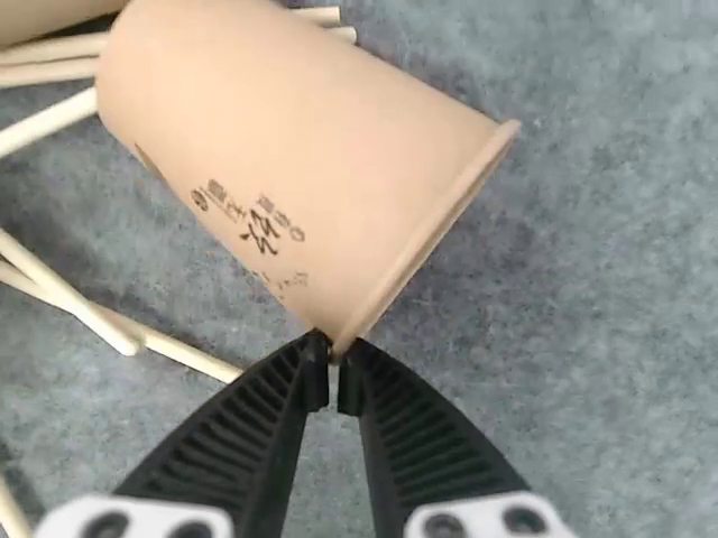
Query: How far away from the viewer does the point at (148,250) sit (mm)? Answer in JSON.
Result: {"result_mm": 163}
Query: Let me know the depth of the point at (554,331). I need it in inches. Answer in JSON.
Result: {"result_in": 6.8}
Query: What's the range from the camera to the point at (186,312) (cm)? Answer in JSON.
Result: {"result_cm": 16.4}
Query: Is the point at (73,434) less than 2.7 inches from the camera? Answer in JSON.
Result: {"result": false}
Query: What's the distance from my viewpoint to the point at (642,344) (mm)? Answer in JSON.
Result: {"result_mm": 174}
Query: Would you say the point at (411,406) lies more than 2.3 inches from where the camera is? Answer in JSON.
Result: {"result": true}
